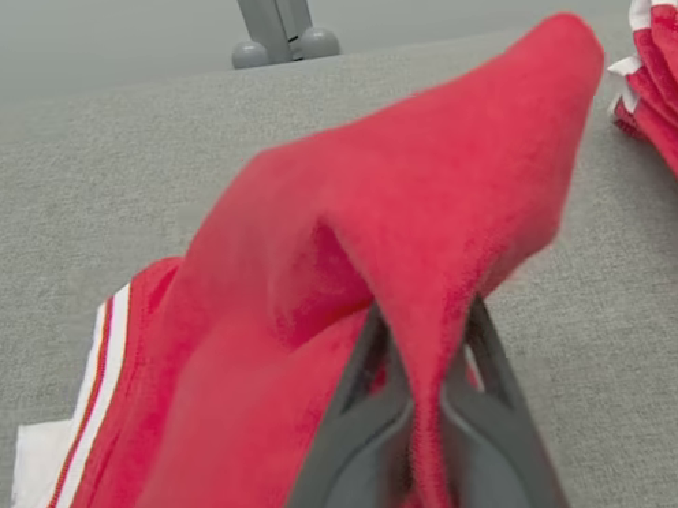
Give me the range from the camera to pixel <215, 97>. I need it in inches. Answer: 16.4 in
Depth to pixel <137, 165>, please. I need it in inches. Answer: 14.3 in
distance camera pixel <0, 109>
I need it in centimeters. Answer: 46.1 cm
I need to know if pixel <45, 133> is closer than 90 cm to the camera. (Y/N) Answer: Y
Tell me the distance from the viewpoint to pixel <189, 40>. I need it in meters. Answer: 0.709 m
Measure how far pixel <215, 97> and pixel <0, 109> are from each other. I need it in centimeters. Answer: 15.0 cm
